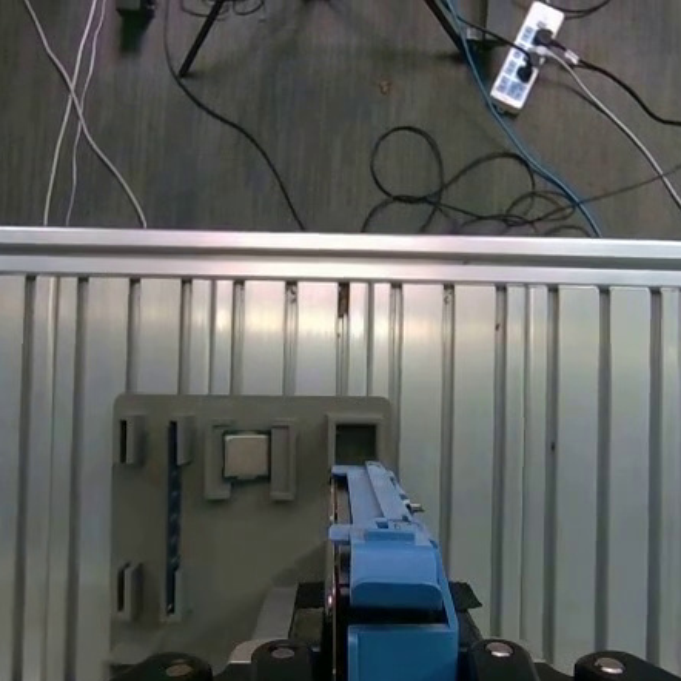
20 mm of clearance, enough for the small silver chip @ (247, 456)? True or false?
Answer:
False
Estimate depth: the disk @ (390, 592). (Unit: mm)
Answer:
Approx. 121 mm
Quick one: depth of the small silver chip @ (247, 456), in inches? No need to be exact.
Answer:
Approx. 17 in
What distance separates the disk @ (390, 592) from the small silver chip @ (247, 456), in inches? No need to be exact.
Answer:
Approx. 13 in
